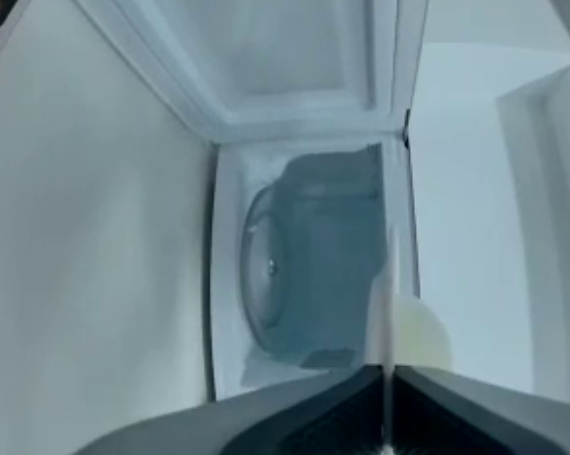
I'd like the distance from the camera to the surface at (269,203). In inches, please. 18.1 inches.
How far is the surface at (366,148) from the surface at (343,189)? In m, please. 0.213 meters.
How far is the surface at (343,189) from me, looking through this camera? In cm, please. 56.4 centimeters.
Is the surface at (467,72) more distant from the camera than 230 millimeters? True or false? True.
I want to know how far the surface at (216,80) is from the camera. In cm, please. 28.0 centimeters.
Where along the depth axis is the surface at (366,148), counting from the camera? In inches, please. 13.9 inches.
